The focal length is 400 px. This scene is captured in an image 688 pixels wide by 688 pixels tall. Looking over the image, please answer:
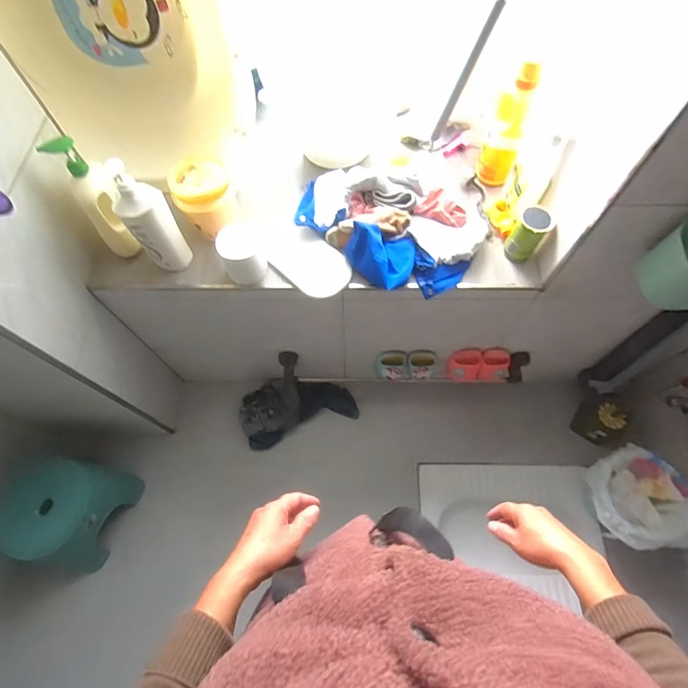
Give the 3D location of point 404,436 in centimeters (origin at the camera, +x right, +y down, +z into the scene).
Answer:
(22.0, 33.7, 148.2)

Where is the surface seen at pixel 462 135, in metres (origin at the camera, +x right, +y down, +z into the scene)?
(0.335, -0.587, 1.141)

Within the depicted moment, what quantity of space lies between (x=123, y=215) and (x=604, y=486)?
1400mm

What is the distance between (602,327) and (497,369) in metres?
0.325

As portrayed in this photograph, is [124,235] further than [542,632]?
Yes

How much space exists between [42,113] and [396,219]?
755 mm

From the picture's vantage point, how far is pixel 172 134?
1104 millimetres

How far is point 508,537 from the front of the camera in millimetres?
539

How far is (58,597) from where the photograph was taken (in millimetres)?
1288

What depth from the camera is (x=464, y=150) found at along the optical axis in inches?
44.41

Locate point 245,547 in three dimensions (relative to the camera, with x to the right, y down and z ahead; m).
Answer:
(-0.110, 0.226, 0.449)

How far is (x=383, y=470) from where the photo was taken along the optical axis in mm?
1504

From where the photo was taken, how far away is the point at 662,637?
380mm

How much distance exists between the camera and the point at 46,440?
1324 mm

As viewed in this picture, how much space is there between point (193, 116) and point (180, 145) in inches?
3.38

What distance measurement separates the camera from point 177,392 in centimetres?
146.2

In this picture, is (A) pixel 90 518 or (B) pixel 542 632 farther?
(A) pixel 90 518

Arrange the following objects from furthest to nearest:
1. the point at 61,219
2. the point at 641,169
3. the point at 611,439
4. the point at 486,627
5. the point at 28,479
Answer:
the point at 611,439 > the point at 28,479 > the point at 61,219 > the point at 641,169 > the point at 486,627

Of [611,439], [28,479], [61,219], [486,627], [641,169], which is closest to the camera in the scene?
[486,627]

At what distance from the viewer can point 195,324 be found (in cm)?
129.7

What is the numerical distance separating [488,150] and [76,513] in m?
1.535

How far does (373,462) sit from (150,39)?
4.617ft

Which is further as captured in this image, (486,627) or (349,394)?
(349,394)
